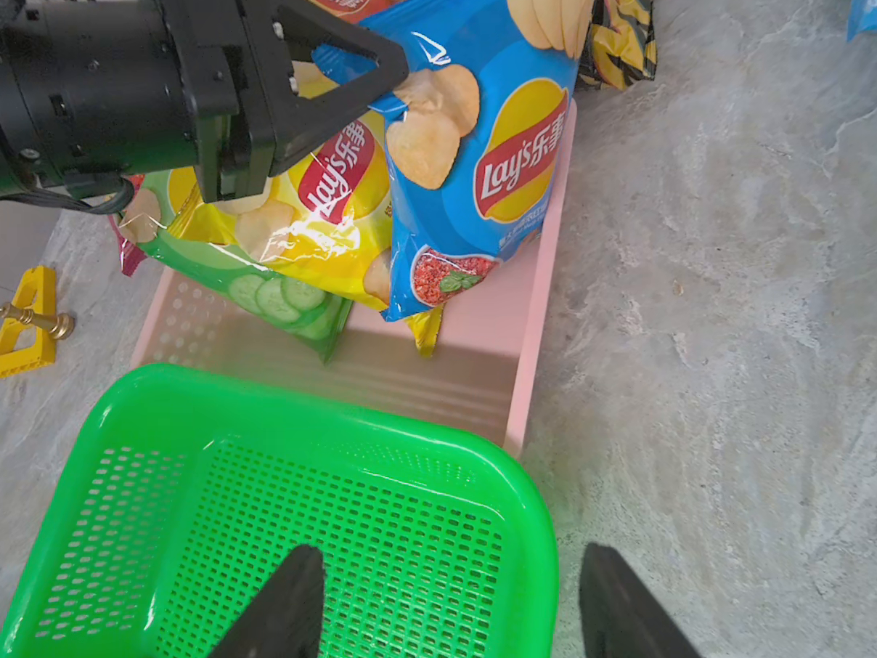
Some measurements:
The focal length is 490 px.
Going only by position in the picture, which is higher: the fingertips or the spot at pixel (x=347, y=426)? the spot at pixel (x=347, y=426)
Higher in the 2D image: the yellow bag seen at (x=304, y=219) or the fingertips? the yellow bag seen at (x=304, y=219)
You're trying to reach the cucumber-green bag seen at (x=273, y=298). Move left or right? left
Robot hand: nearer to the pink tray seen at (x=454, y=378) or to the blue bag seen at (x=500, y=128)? blue bag
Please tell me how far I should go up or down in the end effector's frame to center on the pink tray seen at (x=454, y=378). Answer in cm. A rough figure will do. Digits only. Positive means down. 16
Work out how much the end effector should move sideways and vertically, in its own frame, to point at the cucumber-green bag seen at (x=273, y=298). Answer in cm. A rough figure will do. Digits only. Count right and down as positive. [-15, 10]
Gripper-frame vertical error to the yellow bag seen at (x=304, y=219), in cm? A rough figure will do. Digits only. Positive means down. 3
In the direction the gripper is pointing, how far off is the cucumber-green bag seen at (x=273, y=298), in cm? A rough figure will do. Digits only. 28
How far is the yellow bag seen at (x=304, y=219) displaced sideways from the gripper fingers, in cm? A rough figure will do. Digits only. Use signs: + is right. -11
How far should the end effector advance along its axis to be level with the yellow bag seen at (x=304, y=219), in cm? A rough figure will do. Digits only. 27
